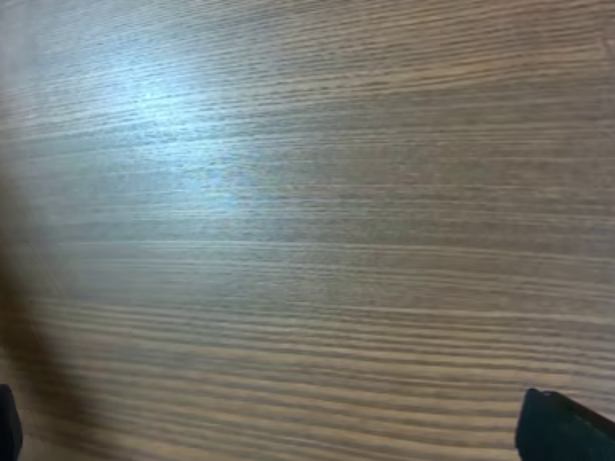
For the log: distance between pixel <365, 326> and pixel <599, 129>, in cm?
Approx. 15.6 centimeters
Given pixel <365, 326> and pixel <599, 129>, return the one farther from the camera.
Pixel <365, 326>
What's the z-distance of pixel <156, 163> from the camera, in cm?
Approx. 34.1 centimeters
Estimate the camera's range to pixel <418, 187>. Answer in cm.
Approx. 28.4 centimeters
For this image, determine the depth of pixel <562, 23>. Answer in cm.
Approx. 25.4 centimeters
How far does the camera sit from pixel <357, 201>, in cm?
Approx. 29.6 centimeters
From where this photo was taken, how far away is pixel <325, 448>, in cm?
Approx. 31.6 centimeters
